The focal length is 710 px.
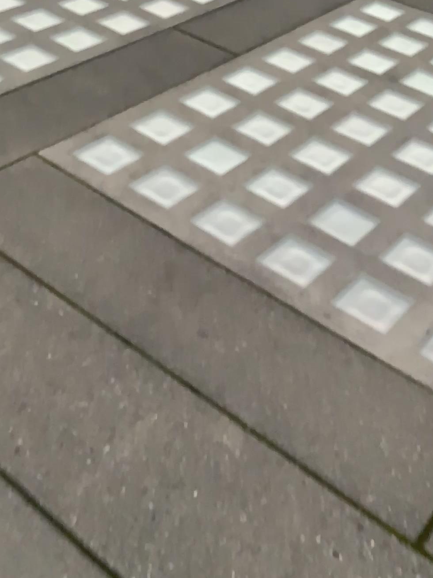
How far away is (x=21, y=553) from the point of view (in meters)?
1.44

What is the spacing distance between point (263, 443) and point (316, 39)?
232 cm

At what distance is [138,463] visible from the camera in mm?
1596

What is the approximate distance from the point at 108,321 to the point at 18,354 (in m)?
0.24

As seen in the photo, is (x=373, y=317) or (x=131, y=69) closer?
(x=373, y=317)

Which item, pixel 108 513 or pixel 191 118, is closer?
pixel 108 513

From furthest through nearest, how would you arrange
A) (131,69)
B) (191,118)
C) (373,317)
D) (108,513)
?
(131,69)
(191,118)
(373,317)
(108,513)

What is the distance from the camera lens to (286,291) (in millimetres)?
2017

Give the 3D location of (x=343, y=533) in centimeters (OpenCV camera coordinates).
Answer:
(27, 51, 150)

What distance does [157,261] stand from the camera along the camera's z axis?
2.10 m

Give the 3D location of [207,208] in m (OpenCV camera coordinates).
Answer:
(-0.03, -0.26, 2.31)

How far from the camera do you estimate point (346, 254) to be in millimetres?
2174

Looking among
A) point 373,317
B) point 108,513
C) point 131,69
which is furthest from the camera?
point 131,69

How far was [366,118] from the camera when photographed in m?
2.80

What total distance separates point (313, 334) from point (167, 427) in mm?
485

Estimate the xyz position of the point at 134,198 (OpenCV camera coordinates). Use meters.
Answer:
(-0.27, -0.29, 2.32)

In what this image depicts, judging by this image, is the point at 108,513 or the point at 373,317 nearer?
the point at 108,513

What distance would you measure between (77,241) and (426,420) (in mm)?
1113

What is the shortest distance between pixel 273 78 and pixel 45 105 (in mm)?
965

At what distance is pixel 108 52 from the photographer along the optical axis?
3.09m

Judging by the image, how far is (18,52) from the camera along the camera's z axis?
3046 millimetres

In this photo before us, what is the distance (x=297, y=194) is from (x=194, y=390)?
35.7 inches

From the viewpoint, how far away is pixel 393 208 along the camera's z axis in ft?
7.76
